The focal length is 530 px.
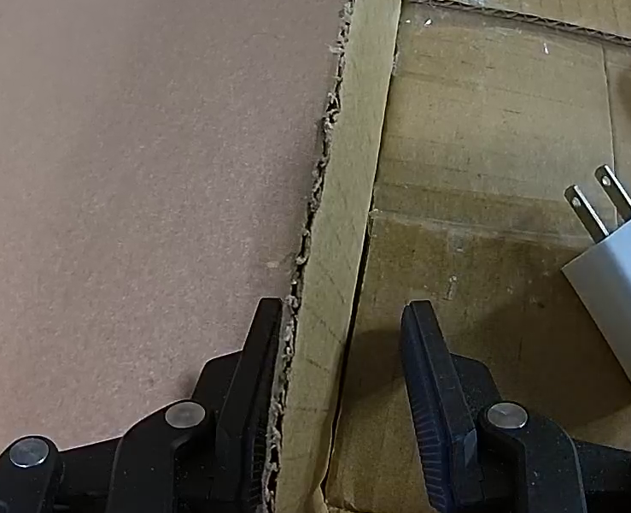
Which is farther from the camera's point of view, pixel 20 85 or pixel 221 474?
pixel 20 85

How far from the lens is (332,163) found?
0.090m

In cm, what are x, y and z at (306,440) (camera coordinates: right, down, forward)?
(-0.2, 3.6, 9.7)

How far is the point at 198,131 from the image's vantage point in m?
0.157

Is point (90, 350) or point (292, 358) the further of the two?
point (90, 350)

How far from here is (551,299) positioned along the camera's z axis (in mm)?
135

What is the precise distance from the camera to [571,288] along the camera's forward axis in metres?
0.135

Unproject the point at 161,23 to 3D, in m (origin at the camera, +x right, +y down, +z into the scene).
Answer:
(-0.057, -0.082, 0.169)

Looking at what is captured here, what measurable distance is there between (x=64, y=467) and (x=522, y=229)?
0.128m

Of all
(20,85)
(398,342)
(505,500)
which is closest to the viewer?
(505,500)

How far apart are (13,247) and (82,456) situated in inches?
3.74

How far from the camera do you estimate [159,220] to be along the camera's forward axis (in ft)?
0.488

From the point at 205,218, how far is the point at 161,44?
6.8 centimetres

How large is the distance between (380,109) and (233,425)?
0.094 m

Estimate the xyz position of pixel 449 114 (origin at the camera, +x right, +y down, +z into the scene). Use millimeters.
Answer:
(41, -43, 153)

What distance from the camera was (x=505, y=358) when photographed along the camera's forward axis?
130mm

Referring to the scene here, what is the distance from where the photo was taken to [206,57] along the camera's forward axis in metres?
0.165

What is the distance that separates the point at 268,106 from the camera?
159 millimetres

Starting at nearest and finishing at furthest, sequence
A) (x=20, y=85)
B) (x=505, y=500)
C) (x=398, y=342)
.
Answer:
(x=505, y=500) → (x=398, y=342) → (x=20, y=85)

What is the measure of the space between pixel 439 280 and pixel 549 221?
0.039m

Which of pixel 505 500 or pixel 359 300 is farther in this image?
pixel 359 300

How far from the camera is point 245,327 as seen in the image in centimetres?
14.0
